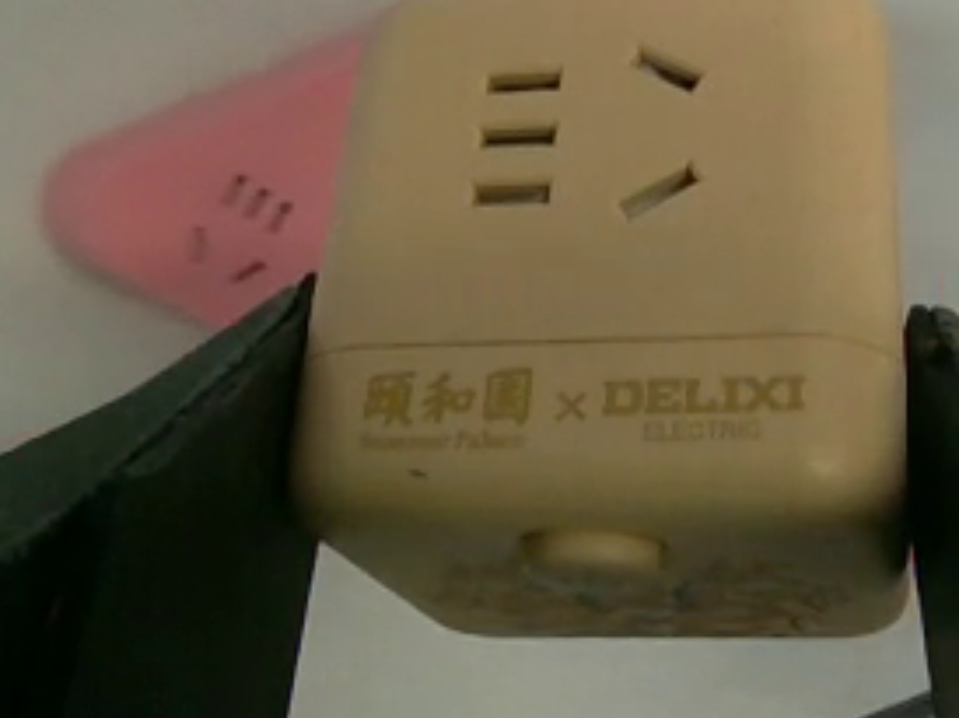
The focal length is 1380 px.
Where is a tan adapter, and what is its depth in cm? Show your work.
Location: (603, 376)
Opposite edges: (314, 309), (898, 300)
Size in the image = √((898 − 314)² + (309 − 300)²) = 584 px
True size ≈ 5.4 cm
Distance = focal length × true size / size in the image = 1380 × 5.4 / 584 = 12.8 cm
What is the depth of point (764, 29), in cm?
13.7
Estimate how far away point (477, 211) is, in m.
0.130
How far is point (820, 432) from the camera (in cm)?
11.4
